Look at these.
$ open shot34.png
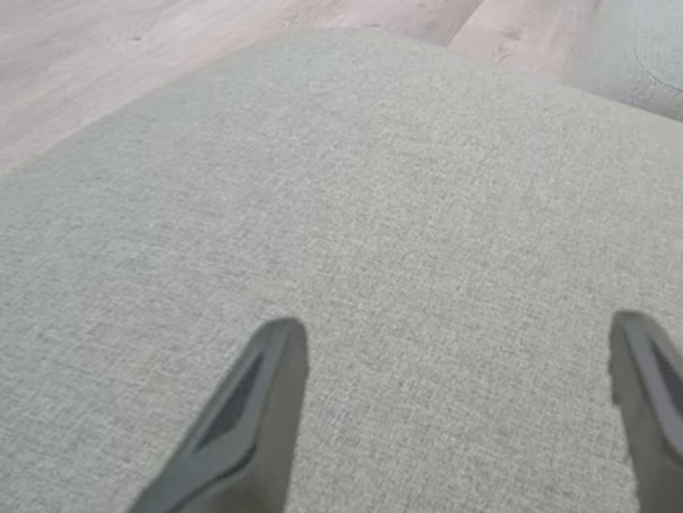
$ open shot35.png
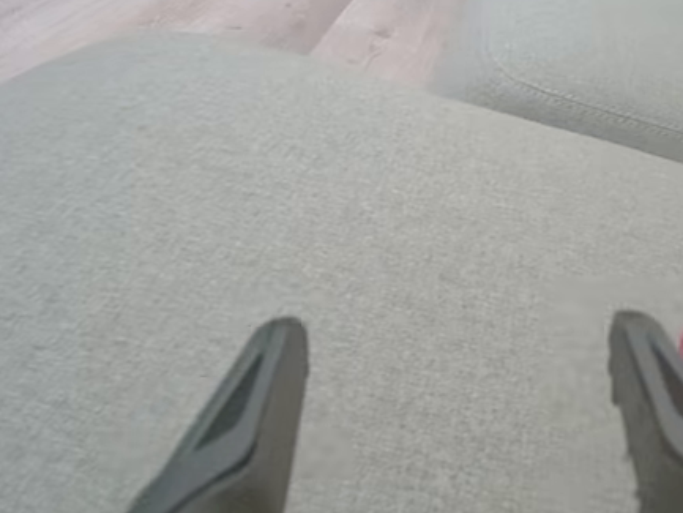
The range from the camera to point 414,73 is 1465 millimeters.
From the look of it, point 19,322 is 264 millimeters from the camera.
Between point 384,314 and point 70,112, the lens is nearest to point 384,314.
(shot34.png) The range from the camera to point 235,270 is 289 millimeters.
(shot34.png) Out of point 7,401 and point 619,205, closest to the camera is point 7,401.
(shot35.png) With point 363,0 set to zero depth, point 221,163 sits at -1401 millimeters.
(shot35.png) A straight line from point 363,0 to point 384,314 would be 1596 millimeters long.
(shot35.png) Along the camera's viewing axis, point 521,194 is 372 millimeters out.
